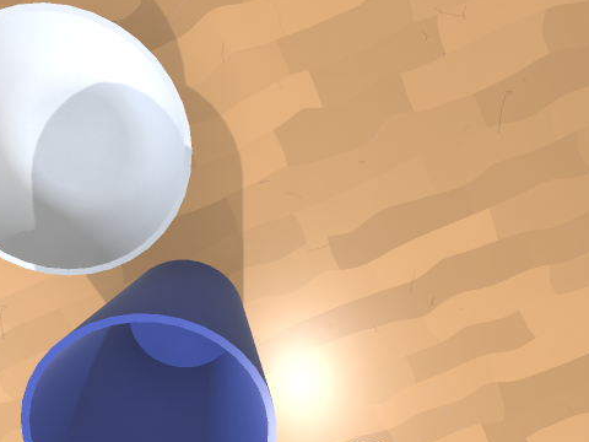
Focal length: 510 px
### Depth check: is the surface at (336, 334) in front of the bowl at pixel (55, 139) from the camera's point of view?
no

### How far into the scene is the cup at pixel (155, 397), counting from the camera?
24.6 centimeters

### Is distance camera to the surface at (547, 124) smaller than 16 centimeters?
no

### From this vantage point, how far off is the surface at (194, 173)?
24.9 centimeters

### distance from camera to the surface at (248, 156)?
24.9 centimeters

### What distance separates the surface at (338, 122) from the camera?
24.8 centimeters

